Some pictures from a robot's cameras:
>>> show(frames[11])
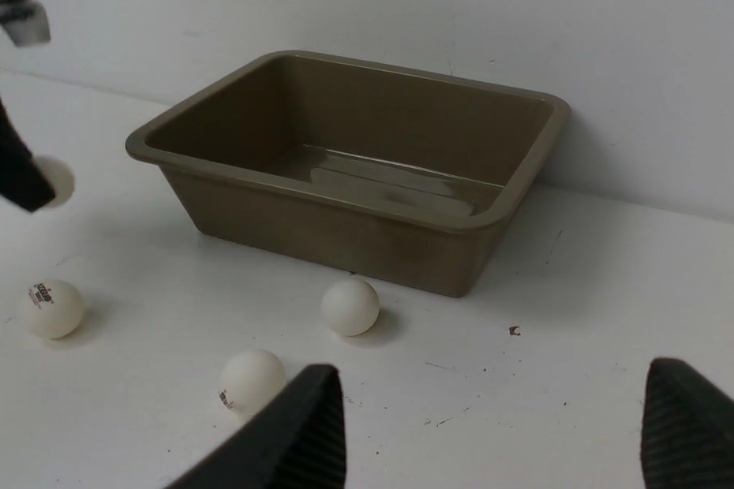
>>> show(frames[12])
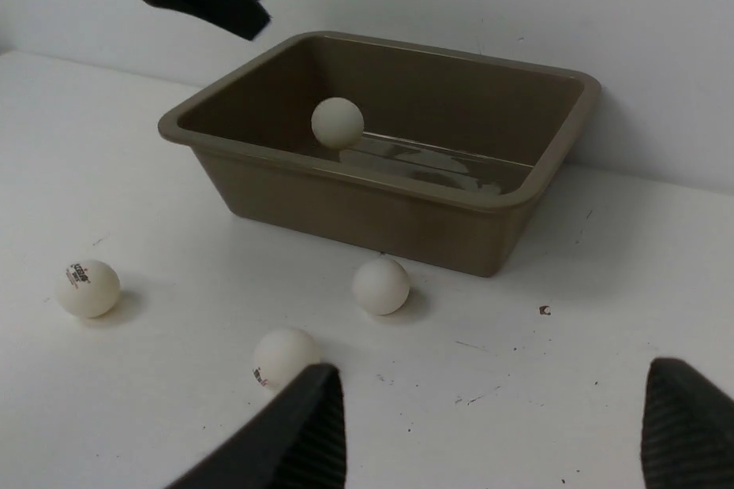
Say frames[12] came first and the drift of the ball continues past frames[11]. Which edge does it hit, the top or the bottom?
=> the bottom
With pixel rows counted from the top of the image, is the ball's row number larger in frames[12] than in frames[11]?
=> no
